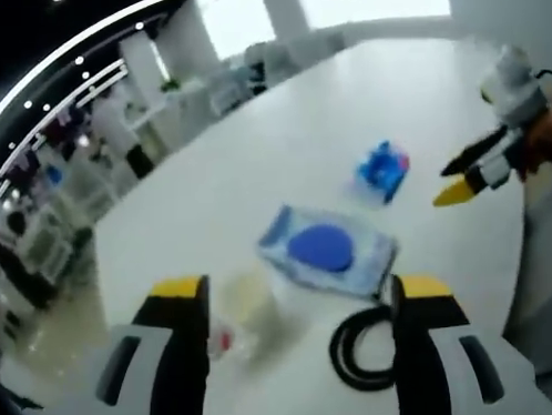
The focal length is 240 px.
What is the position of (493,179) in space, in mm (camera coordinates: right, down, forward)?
(219, -21, 161)

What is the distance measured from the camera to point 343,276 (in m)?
0.316

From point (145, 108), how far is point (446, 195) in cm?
571.2

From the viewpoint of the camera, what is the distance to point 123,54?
363.4 cm

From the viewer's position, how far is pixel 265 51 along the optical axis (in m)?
2.071

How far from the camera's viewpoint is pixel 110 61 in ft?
12.656

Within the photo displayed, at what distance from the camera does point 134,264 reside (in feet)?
1.702

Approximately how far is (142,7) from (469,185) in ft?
16.321

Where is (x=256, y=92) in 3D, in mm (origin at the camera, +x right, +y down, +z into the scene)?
(-239, -1280, 2428)

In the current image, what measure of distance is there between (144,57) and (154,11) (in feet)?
3.639

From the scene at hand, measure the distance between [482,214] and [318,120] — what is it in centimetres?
55.9

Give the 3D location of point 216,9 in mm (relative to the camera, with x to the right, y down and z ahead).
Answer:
(-1163, -3413, 2971)

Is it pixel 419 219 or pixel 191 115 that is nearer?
pixel 419 219

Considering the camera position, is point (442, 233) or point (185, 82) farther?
point (185, 82)

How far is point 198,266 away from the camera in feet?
1.450

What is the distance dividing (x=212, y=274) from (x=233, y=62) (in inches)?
127.19

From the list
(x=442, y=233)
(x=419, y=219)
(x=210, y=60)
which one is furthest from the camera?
(x=210, y=60)

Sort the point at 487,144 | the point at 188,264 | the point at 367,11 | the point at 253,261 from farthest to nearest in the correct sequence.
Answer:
the point at 367,11 → the point at 188,264 → the point at 253,261 → the point at 487,144

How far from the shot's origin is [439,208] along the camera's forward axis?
32.5cm

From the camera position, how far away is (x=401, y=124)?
0.525 meters

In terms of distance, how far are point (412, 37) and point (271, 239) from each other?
8.070ft

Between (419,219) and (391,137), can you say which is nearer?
(419,219)

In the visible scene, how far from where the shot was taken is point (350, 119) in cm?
63.8
